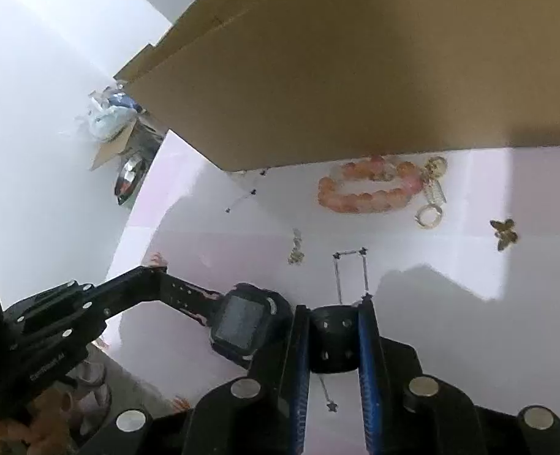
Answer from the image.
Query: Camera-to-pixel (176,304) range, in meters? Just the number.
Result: 0.24
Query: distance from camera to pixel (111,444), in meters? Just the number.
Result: 0.06
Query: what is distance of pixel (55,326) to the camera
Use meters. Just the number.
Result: 0.19
